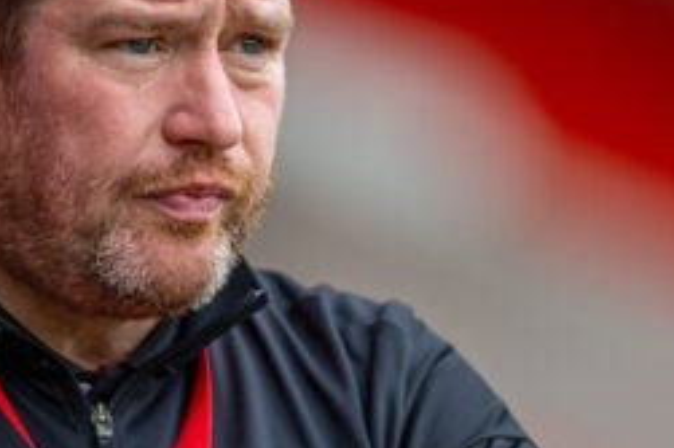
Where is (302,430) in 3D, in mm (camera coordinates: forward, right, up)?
(5327, -31, -183)

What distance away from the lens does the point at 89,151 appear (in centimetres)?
512

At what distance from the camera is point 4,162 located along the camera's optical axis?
205 inches

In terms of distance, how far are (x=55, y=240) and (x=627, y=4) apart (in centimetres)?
1406

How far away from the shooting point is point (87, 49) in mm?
5094

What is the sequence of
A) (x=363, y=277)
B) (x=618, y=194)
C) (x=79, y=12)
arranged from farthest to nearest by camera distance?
(x=618, y=194)
(x=363, y=277)
(x=79, y=12)

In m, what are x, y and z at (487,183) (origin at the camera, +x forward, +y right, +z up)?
(16.99, 0.42, 0.11)

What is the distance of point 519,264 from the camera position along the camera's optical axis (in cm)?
1624

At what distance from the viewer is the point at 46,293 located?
5.25 meters

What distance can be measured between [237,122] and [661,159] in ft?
43.7

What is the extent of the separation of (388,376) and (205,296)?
0.29 m

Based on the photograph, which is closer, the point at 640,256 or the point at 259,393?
the point at 259,393

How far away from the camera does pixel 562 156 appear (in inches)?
703

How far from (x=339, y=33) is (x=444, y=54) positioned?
83 centimetres

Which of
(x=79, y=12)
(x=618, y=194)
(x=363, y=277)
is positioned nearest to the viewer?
(x=79, y=12)

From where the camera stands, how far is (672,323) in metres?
16.4

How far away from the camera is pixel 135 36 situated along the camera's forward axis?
507cm

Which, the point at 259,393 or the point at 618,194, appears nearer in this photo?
the point at 259,393

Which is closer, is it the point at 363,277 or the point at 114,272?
the point at 114,272

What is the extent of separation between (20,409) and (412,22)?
12.7 metres

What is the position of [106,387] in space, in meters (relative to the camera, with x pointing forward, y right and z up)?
(5.19, -0.20, -0.14)

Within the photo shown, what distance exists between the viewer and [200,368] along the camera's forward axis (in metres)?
5.36

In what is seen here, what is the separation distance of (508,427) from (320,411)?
204mm
